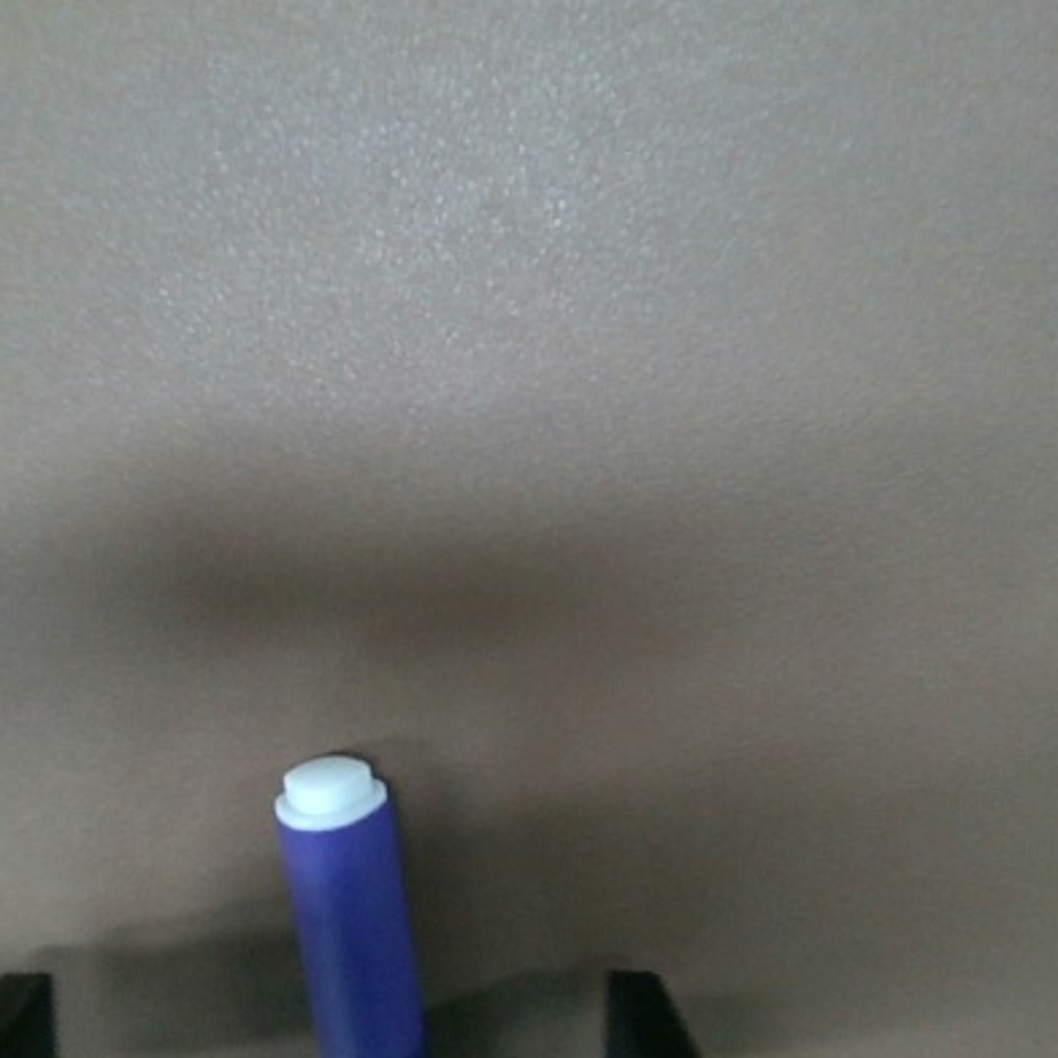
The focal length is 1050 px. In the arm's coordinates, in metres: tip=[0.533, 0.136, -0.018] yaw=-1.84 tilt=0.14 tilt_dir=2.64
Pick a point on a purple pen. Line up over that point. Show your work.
Purple pen: at (363, 1018)
Going straight down, the gripper lands at: (329, 1006)
Error right in the image ~ 0.008 m
Error up in the image ~ 0.014 m
Image right, in the arm's axes = (cos(yaw), sin(yaw)) = (cos(-1.84), sin(-1.84)) = (-0.266, -0.964)
Image up, in the arm's axes = (-sin(yaw), cos(yaw)) = (0.964, -0.266)
Move = error right * image right + error up * image up = 0.008 * (-0.266, -0.964) + 0.014 * (0.964, -0.266) = (0.011, -0.011) m
Target = tip + move = (0.533, 0.136) + (0.011, -0.011) = (0.544, 0.125) m
Length of the move = sqrt(0.011**2 + (-0.011)**2) = 0.016 m
Lined up before the move (within 0.02 m)? 0.016 < 0.02, so yes
